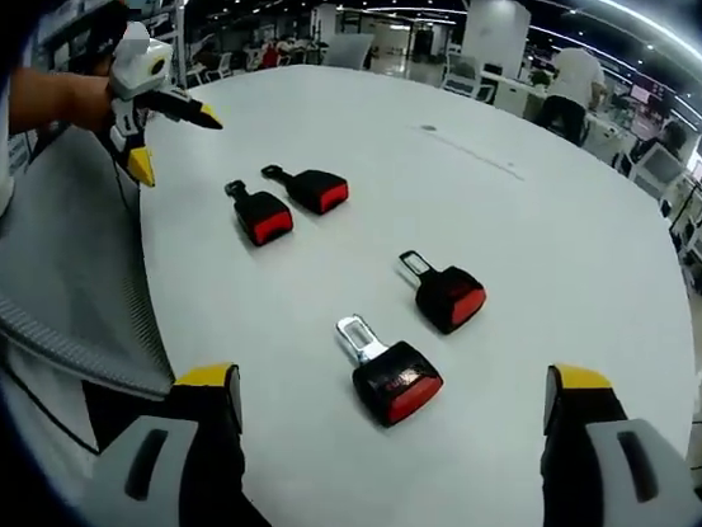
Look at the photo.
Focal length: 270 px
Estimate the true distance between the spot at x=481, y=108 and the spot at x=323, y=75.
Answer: About 773 mm
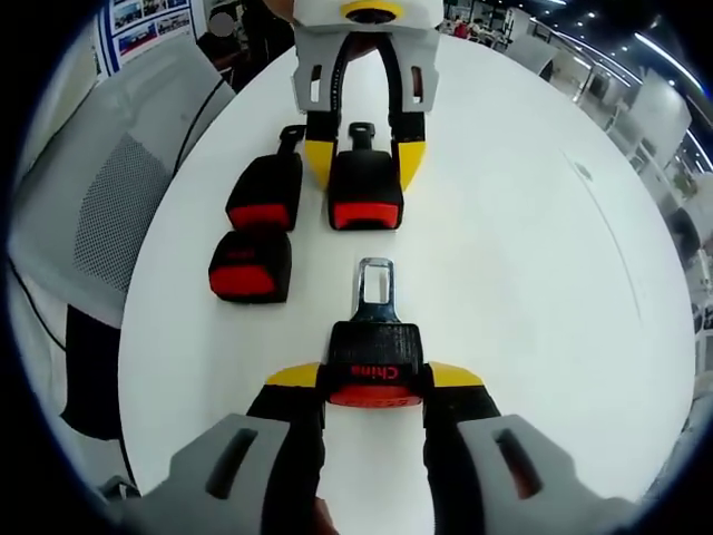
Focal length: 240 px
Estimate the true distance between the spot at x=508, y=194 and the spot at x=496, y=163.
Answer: About 51 mm
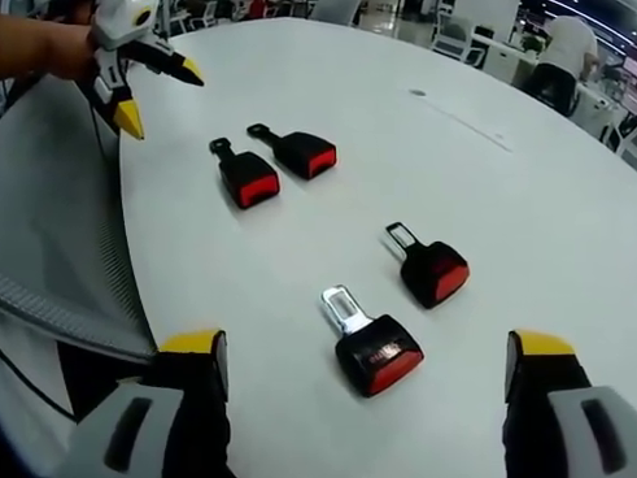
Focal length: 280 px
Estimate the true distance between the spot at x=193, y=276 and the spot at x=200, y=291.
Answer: About 19 mm
